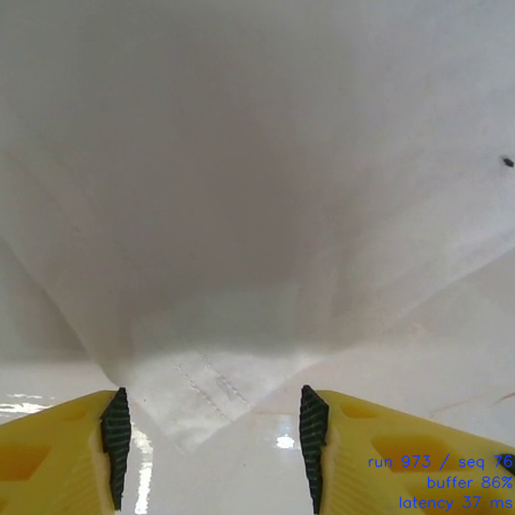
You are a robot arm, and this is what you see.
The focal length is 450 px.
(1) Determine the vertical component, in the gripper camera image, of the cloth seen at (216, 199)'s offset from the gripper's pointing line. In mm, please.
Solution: Target offset 41 mm up.
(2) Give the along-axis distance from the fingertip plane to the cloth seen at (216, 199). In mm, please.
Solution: 16 mm from the fingertips.
